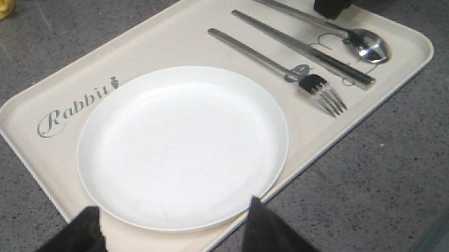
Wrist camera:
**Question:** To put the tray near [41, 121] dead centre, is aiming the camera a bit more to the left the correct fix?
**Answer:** Yes

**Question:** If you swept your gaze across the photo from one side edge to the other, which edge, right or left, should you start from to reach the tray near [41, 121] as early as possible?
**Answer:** Left

